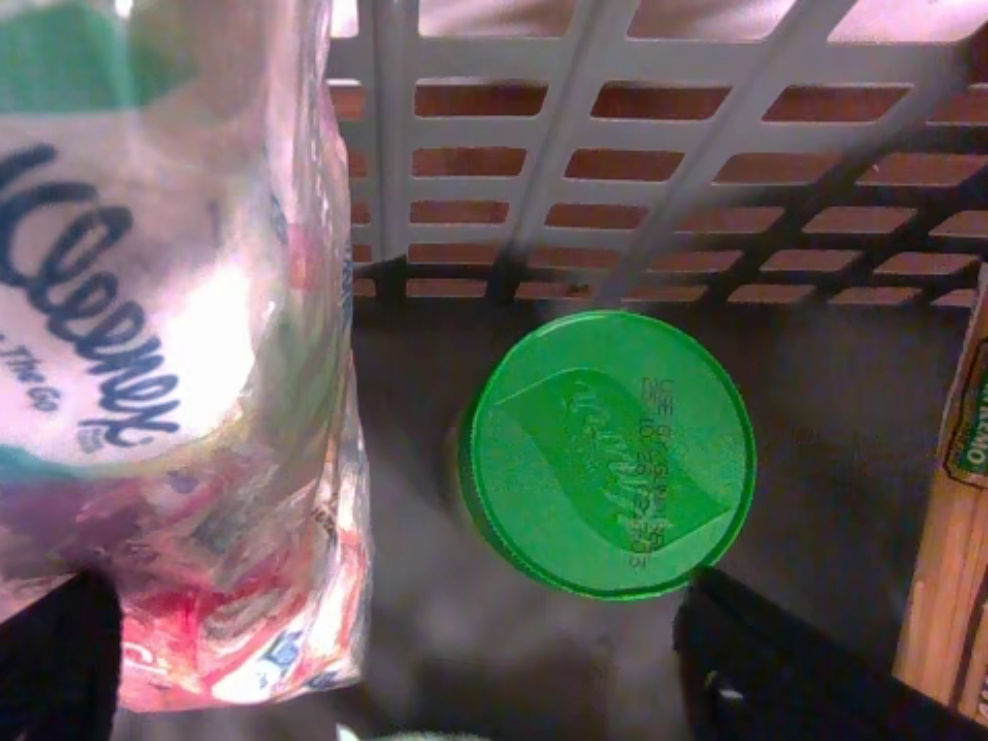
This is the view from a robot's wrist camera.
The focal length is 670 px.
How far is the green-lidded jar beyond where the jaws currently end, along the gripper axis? The approach depth from the fingertips to the green-lidded jar is about 54 mm.
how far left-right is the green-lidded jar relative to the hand Relative to the jaws, the side-to-side position of the green-lidded jar is 40 mm to the right.
